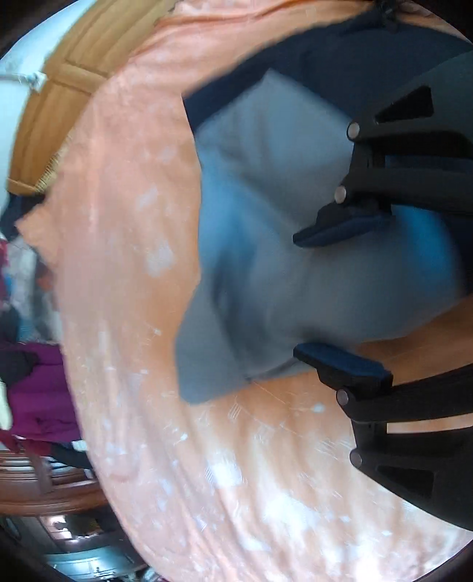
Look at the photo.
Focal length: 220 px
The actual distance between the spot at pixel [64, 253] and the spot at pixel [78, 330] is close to 341 mm.
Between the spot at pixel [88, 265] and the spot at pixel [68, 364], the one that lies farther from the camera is the spot at pixel [68, 364].
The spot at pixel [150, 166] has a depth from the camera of 230 mm.
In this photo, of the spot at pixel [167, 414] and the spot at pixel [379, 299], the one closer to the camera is the spot at pixel [379, 299].
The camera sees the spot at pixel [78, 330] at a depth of 399 mm.
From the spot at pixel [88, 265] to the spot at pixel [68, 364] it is 391 mm.
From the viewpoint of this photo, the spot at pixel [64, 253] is 553 mm away.
